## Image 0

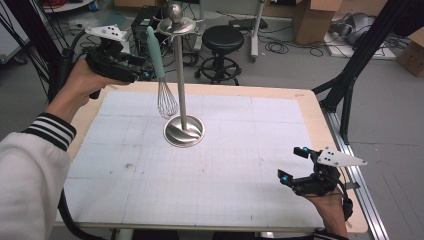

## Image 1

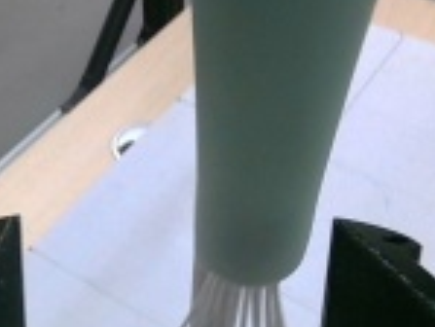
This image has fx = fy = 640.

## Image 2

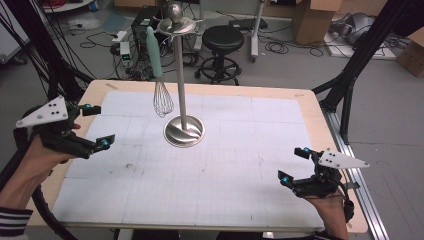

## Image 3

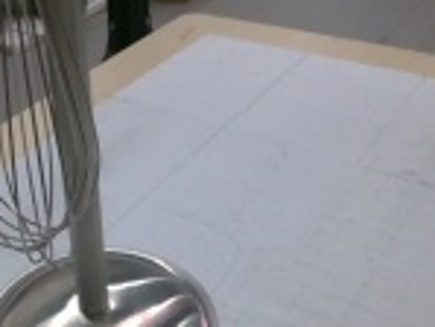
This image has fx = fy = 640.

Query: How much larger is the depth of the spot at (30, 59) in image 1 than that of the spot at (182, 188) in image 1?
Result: 1.189 meters farther.
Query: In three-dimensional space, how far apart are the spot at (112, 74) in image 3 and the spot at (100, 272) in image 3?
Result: Just about 0.384 meters.
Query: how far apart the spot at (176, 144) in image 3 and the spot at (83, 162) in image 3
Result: Approximately 0.266 meters.
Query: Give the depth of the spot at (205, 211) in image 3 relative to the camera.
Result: I'd say 0.493 meters.
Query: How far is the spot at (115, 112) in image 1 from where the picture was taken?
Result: It's about 0.581 meters away.
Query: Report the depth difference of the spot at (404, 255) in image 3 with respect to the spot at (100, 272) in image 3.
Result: Depth difference is 0.100 meters.
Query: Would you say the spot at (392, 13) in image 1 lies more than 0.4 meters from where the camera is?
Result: yes
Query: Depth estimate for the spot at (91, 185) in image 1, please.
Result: About 0.515 meters.
